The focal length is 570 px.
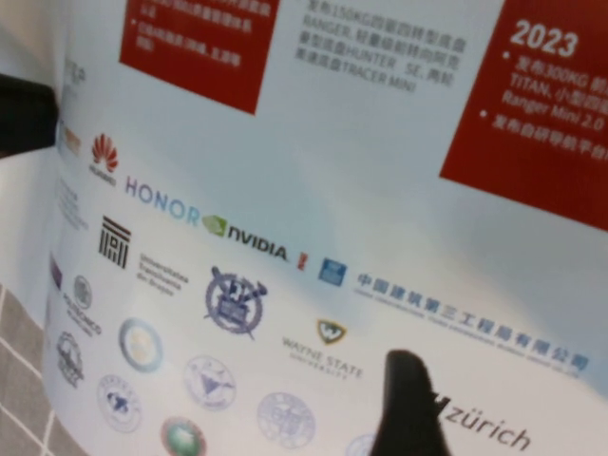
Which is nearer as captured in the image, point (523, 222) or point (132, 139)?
point (523, 222)

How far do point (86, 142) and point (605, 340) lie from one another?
0.552 ft

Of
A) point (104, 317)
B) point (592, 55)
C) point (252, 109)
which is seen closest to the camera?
point (592, 55)

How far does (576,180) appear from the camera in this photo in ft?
0.44

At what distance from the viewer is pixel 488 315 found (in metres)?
0.15

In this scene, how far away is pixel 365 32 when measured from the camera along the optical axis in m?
0.14

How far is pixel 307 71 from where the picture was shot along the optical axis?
0.501ft

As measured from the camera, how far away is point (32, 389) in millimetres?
287

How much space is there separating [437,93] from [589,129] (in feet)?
0.11

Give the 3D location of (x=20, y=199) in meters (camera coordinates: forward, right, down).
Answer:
(0.242, -0.117, -0.017)

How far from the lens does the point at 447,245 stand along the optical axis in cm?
14.9

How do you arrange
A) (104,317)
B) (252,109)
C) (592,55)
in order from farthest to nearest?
(104,317) > (252,109) > (592,55)

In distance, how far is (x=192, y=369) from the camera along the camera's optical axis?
0.20 m

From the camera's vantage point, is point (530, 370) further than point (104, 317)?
No

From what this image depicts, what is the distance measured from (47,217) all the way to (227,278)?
9.7cm

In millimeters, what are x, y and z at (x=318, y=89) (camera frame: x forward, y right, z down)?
(153, 4, -40)

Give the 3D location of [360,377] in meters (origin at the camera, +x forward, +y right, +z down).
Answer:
(0.170, 0.017, 0.040)

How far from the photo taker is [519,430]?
156 mm

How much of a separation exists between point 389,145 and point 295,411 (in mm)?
92

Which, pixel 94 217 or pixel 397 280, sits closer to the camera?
pixel 397 280

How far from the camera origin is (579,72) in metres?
0.13

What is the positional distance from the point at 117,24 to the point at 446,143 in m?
0.11

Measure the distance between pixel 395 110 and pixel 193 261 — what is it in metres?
0.08
